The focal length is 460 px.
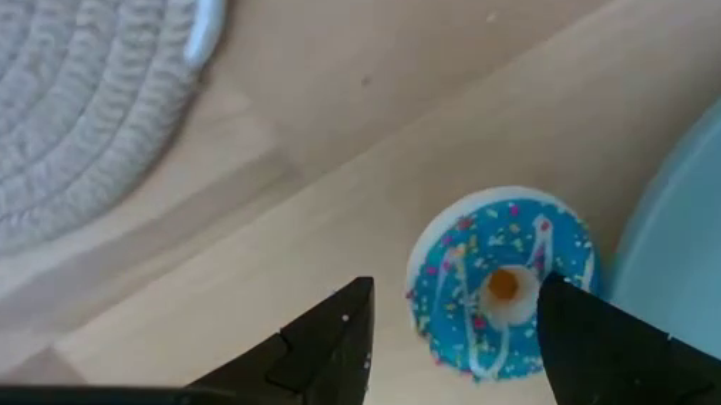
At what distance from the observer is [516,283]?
100 mm

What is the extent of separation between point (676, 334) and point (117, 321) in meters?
0.166

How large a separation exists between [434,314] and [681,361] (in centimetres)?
5.1

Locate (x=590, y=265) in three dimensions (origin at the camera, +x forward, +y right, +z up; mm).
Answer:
(101, 53, -14)

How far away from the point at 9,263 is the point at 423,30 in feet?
0.454

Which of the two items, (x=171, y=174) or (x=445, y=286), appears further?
(x=171, y=174)

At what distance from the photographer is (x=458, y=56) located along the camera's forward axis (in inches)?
4.27

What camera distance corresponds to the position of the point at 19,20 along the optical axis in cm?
11.4

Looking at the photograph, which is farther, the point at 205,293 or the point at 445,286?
the point at 205,293

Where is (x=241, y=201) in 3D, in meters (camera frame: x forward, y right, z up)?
(0.129, -0.032, 0.000)

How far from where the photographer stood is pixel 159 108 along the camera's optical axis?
11.7cm

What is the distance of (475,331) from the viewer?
4.09 inches

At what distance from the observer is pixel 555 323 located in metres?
0.083

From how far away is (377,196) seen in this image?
0.123 m

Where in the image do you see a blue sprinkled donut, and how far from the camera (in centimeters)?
(505,284), 10.1 centimeters

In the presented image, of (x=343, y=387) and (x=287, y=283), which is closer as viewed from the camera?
(x=343, y=387)

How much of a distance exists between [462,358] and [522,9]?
0.082m

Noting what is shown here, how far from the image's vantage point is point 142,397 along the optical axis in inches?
1.42
